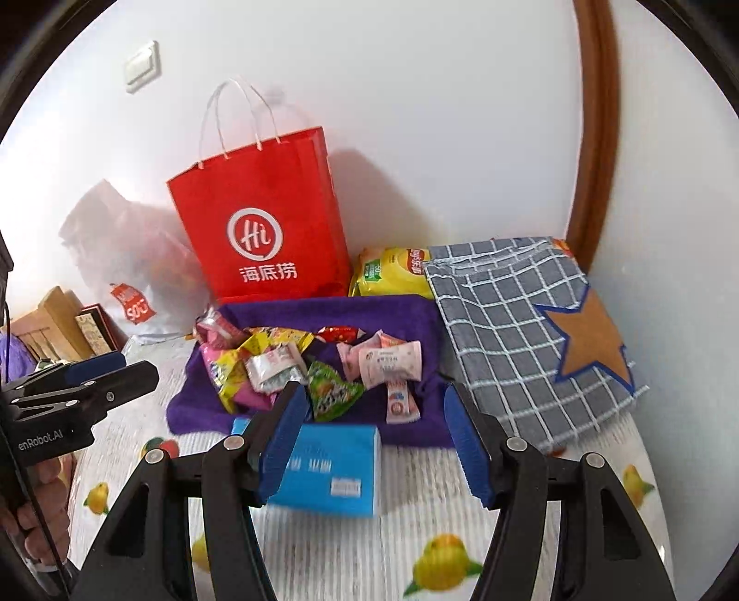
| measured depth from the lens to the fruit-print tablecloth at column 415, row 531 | 21.6 cm |
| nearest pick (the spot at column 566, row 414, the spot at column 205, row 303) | The spot at column 566, row 414 |
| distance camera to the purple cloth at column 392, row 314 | 41.1 cm |
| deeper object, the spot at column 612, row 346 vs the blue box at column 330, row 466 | The spot at column 612, row 346 |
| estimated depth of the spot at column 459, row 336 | 32.3 cm |
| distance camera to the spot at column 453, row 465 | 26.5 cm |
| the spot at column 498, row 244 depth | 43.6 cm |
